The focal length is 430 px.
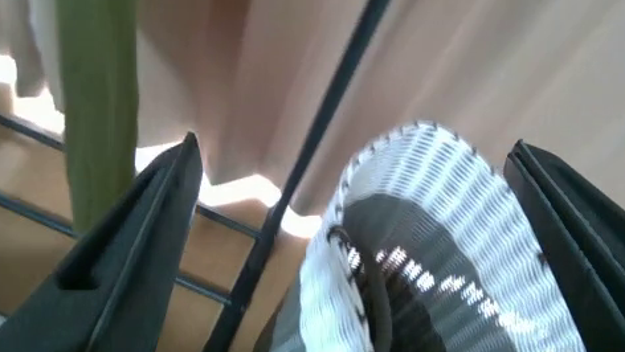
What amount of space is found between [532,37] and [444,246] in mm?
340

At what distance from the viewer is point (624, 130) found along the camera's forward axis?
2.118 ft

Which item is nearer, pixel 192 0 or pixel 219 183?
pixel 192 0

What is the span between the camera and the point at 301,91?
0.77 metres

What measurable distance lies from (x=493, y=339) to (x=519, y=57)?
41.0 cm

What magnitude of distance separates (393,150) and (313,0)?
0.25m

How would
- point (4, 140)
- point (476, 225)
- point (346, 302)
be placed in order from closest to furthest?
1. point (346, 302)
2. point (476, 225)
3. point (4, 140)

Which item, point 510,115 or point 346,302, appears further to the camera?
point 510,115

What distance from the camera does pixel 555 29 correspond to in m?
0.56

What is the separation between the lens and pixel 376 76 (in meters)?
0.68

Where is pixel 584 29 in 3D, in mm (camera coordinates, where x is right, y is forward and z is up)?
(360, 550, 193)

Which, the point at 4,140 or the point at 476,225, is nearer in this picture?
the point at 476,225

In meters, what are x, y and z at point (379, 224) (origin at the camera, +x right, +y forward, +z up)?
(0.116, 0.738, -0.084)

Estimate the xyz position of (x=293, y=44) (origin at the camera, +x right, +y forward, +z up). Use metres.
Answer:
(-0.031, 0.699, 0.215)

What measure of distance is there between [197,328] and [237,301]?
0.08 meters

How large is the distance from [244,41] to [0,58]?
57.1 cm

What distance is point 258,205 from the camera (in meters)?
0.94

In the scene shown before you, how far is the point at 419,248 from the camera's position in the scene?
2.410ft

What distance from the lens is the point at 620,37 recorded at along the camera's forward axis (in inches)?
21.56

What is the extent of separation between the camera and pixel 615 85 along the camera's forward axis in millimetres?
596

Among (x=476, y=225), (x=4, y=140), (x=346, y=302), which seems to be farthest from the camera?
(x=4, y=140)

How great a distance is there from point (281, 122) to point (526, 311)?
1.745ft

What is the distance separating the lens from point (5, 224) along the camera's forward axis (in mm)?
754
